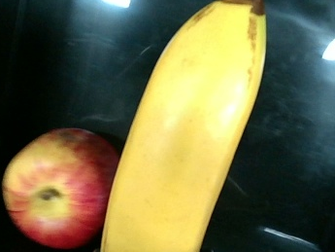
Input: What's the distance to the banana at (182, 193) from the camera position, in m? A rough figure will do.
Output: It's about 0.11 m away.
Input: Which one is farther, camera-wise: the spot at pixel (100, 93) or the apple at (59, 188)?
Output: The spot at pixel (100, 93), by depth.
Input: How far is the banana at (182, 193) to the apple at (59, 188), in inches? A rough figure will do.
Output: Best guess: 5 in.
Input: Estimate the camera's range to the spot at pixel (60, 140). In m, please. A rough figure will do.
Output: Depth: 0.23 m.
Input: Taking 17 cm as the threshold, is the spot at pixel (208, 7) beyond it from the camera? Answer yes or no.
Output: no
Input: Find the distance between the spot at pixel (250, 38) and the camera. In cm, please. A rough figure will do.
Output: I'd say 11 cm.
